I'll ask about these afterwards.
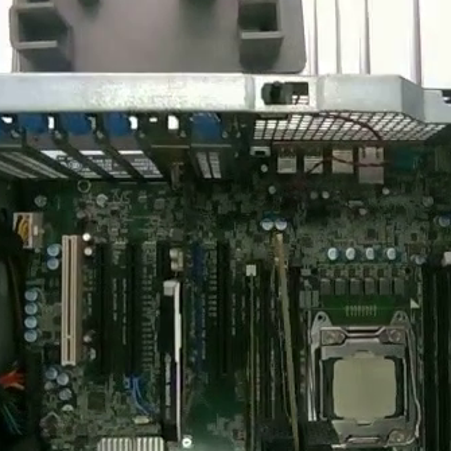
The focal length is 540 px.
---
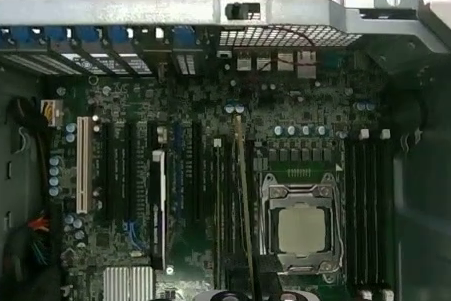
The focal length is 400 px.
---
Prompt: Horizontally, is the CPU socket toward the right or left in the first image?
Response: right

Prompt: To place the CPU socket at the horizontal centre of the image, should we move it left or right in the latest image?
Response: left

